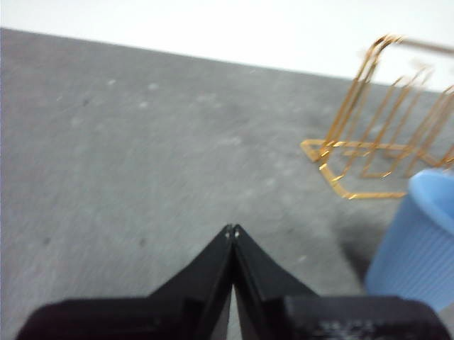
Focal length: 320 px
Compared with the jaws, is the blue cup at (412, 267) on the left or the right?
right
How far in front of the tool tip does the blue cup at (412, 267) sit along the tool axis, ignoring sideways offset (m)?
approximately 0.082 m
